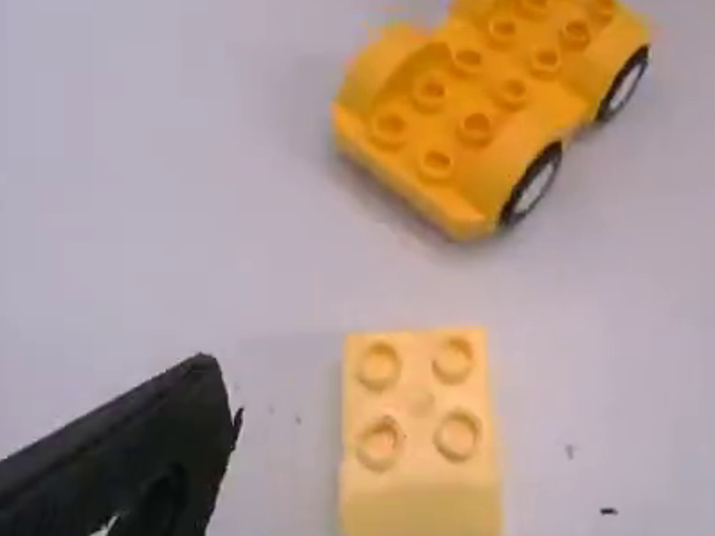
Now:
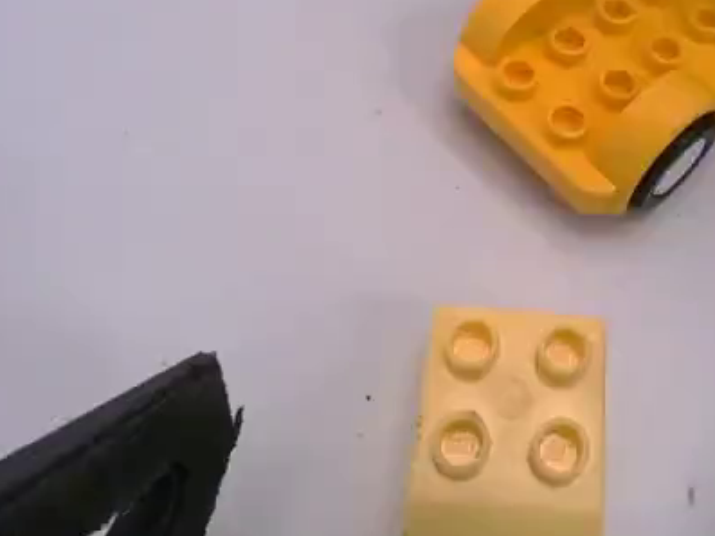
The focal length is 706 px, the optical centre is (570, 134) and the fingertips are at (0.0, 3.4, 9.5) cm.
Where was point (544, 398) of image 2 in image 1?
[443, 395]
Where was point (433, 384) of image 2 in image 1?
[351, 398]
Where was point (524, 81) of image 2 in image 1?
[397, 132]
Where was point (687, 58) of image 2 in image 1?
[531, 95]
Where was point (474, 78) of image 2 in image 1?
[353, 133]
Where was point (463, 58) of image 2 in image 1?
[341, 116]
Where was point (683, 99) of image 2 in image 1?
[532, 132]
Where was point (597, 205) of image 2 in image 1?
[469, 232]
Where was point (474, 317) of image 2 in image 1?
[379, 338]
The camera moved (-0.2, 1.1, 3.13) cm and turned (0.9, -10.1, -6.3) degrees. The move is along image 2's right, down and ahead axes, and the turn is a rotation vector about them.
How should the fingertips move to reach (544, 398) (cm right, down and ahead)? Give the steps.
Match in image 1: (443, 395)
Lens distortion: small
Corrected for the turn = (443, 395) rotated by (-0.9, 10.1, 6.3) degrees = (540, 394)
Parallax in x = 540 - 544 = -4 px, too small to triangulate
Estimated depth: about 12.1 cm
Right of the camera = (x - centre x) * depth / focal length = (544 - 570) * 12.1 / 706 = -0.4 cm
Down from the camera = (y - centre y) * depth / focal length = (398 - 134) * 12.1 / 706 = 4.5 cm
From the fingertips = (right, down, depth) - fingertips = (-0.4, 4.5, 12.1) - (0.0, 3.4, 9.5) = (-0.4, 1.1, 2.6) cm
If I closed now, would that point be between the fingertips? no
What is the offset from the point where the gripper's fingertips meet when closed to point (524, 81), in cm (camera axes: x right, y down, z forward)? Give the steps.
Match in image 1: (397, 132)
Lens distortion: small
Corrected for the turn = (397, 132) rotated by (-0.9, 10.1, 6.3) degrees = (525, 131)
Parallax in y = 131 - 81 = 50 px
Pixels from centre = 131 - 134 = -3 px
Depth = (focal length * move down - pixels from centre * move ahead) / parallax = (706 * 1.1 - (-3) * 3.13) / 50 = (776.6 - (-9.39)) / 50 = 785.99 / 50 = 15.7 cm
Right of the camera = (x - centre x) * depth / focal length = (524 - 570) * 15.7 / 706 = -1.0 cm
Down from the camera = (y - centre y) * depth / focal length = (81 - 134) * 15.7 / 706 = -1.2 cm
From the fingertips = (right, down, depth) - fingertips = (-1.0, -1.2, 15.7) - (0.0, 3.4, 9.5) = (-1.0, -4.6, 6.2) cm
If I closed now, would that point be between the fingertips? no
